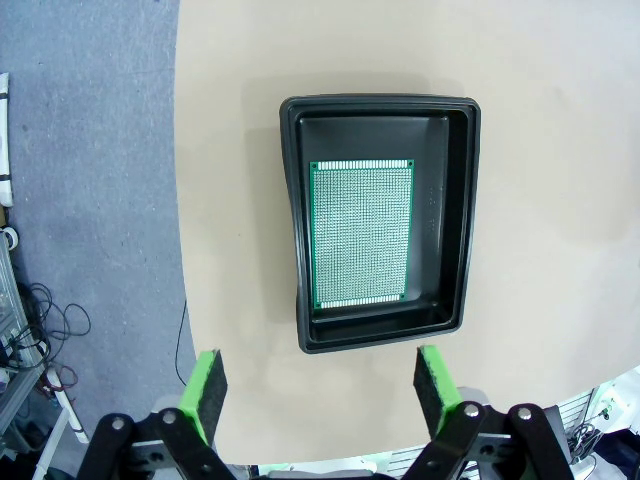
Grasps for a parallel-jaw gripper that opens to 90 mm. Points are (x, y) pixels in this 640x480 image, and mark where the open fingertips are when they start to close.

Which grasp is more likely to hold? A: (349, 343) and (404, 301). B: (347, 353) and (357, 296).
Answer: B

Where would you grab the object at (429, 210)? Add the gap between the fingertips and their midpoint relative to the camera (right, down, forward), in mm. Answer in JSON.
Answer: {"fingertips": [[374, 351], [379, 292]], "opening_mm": 60, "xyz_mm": [49, 68, 303]}

